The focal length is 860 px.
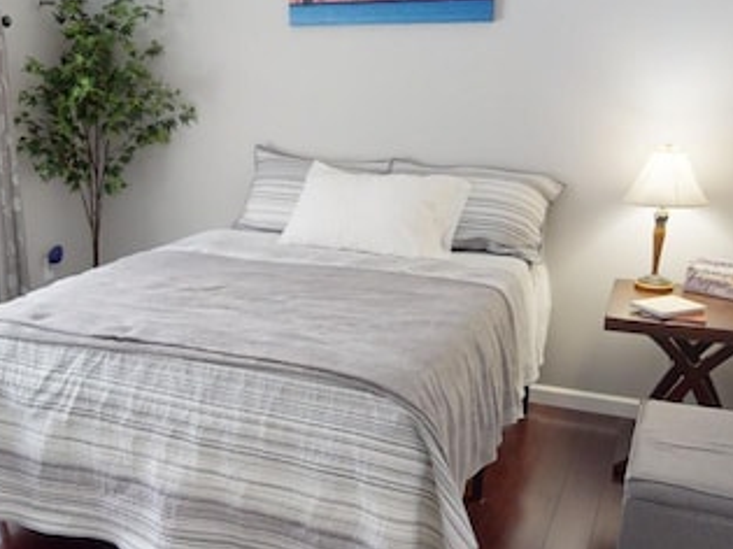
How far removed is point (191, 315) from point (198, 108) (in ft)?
6.62

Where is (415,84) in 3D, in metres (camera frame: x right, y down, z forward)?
(0.21, -0.85, 3.93)

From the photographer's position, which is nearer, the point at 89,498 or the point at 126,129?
the point at 89,498

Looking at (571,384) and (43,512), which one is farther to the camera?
(571,384)

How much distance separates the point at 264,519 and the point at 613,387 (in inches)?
84.6

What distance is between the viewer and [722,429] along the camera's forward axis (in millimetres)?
2592

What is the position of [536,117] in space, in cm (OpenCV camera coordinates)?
(71, -66, 378)

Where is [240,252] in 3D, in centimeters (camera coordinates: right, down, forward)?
(-52, -9, 351)

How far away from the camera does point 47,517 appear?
2384 millimetres

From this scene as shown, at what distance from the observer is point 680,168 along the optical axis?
3.35 metres

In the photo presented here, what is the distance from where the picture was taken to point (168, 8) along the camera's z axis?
4.27 m

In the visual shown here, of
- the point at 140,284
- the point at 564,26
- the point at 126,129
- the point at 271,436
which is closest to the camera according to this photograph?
the point at 271,436

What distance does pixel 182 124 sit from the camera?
436 cm

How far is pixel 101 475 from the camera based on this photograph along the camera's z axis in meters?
2.31

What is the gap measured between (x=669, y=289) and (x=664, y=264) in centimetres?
28

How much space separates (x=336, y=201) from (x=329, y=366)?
60.9 inches

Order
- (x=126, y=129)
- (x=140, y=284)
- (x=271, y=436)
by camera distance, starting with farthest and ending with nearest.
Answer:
(x=126, y=129), (x=140, y=284), (x=271, y=436)

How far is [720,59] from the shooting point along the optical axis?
11.4 ft

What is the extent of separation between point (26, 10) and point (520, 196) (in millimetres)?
2539

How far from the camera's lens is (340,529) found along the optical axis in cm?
210

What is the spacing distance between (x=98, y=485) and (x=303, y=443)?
0.63m

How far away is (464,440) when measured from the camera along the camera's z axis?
240cm

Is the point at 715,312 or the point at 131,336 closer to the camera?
the point at 131,336
